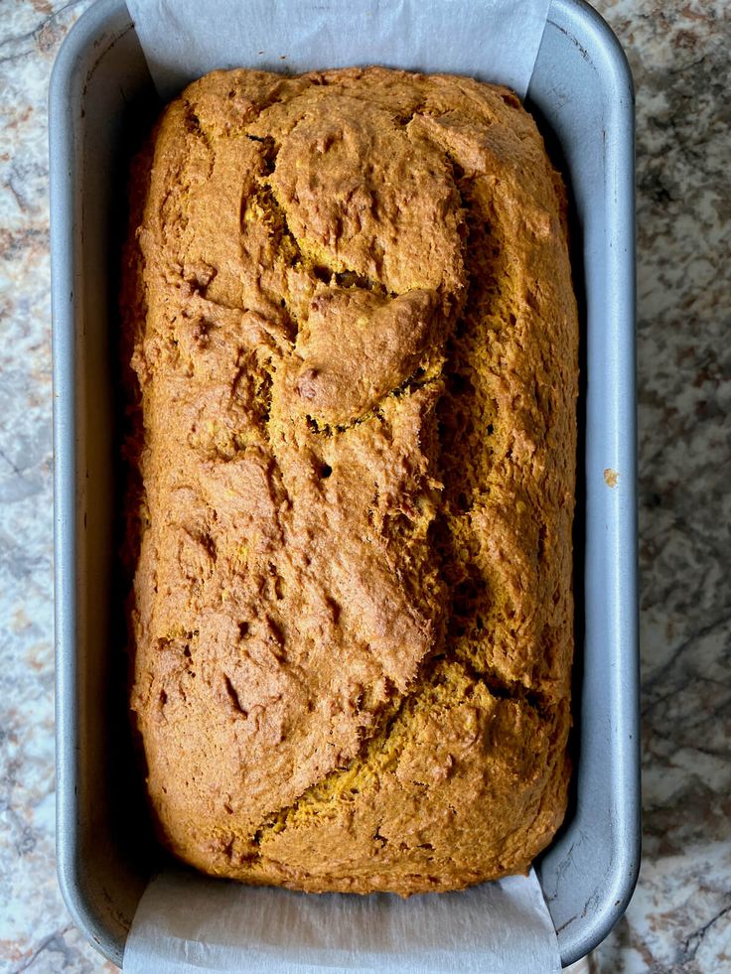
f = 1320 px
what's the real distance the white parchment paper at (339, 929) to the baked bread loaf at (355, 479)
Answer in inches. Round it.
Answer:
About 5 inches
Compute the depth of the baked bread loaf at (355, 479) in camera coordinates. Answer in inches. Round it.
Answer:
About 13 inches
Please verify whether the lens is less than 6 inches from the white parchment paper at (339, 929).
Answer:
No
Tell me if the spot at (357, 463) is beyond 20 inches from the camera.
Answer:
No
Range to the spot at (383, 546)? Answer in inches. Round it.
Answer:
About 13 inches
I need the actual distance from the spot at (367, 382) to the spot at (583, 737), not the on-screen one. Answer in inches. Round it.
Answer:
About 5 inches
The spot at (583, 737) is how far from the camera? Answer in inches. Round it.
Answer:
About 14 inches
